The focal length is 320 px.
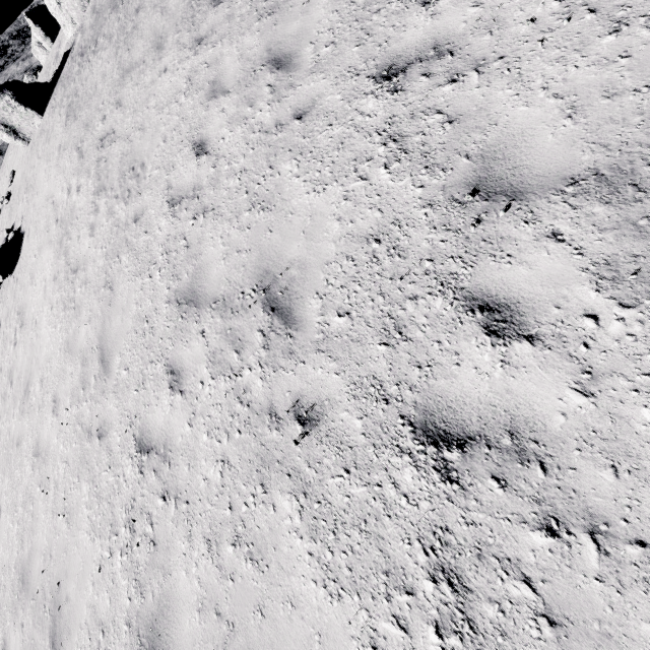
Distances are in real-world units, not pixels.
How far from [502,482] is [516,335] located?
1105mm

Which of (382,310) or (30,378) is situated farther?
(30,378)

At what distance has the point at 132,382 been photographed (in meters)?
5.23

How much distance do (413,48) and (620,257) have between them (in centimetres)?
338

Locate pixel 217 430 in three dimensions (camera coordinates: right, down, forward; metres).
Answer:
(-1.30, 1.28, 3.94)

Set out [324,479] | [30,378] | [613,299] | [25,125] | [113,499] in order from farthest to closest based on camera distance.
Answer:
[25,125] → [30,378] → [113,499] → [324,479] → [613,299]

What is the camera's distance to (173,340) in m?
4.86

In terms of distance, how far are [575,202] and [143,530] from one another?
5865 mm

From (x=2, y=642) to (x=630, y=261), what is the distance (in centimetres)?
1044

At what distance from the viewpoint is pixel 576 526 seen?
2107 millimetres

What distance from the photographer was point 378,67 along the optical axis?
13.5 feet

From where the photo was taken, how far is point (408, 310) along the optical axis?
3.07m

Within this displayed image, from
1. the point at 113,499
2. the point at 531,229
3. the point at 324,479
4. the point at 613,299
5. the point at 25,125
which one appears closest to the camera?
the point at 613,299

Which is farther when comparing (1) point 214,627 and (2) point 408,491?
(1) point 214,627

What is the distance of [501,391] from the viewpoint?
2516 millimetres

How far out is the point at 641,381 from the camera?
212 centimetres

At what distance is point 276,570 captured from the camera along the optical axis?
10.2 feet

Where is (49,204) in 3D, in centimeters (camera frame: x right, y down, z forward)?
(-945, -412, 1113)

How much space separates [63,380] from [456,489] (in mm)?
7790

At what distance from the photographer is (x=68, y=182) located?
33.9 ft

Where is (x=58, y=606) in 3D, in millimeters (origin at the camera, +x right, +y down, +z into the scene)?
(-4018, 4248, 4898)

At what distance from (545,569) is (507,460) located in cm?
67

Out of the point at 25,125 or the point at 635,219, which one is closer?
the point at 635,219
